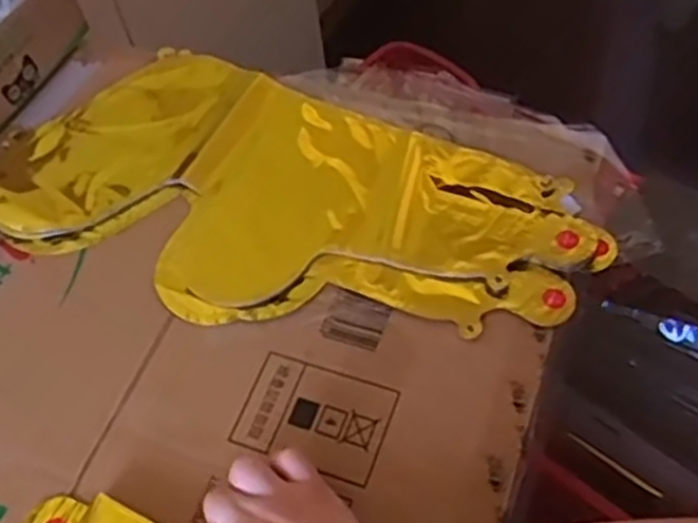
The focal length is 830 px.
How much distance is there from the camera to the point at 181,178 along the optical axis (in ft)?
2.09

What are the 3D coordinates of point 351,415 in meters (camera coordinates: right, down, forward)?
(0.001, 0.097, 0.521)

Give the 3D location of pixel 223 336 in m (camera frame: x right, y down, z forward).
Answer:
(-0.084, 0.050, 0.557)

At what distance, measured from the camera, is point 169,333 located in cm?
56.3

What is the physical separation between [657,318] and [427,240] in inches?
14.98

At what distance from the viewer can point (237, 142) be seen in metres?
0.65

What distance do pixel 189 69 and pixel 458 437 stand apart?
0.39 metres

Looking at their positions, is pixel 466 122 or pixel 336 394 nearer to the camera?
pixel 336 394

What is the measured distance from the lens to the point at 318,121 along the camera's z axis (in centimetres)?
66.4

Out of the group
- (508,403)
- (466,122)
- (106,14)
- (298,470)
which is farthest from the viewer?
(106,14)

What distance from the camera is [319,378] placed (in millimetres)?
538

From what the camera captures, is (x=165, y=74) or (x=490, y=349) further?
(x=165, y=74)

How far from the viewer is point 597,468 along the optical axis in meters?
0.77

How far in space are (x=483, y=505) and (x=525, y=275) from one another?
0.538 ft

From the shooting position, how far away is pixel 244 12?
4.971 ft

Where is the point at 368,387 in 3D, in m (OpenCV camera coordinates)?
(0.012, 0.081, 0.532)

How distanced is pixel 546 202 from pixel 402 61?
530 mm

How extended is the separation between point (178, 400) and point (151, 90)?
0.966 feet

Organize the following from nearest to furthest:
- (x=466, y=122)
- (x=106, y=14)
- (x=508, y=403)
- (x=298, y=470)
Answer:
1. (x=298, y=470)
2. (x=508, y=403)
3. (x=466, y=122)
4. (x=106, y=14)

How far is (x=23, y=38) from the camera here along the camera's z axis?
690mm

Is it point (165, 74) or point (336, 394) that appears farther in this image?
point (165, 74)

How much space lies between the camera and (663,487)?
74.1cm

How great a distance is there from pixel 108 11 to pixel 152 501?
2.176 ft
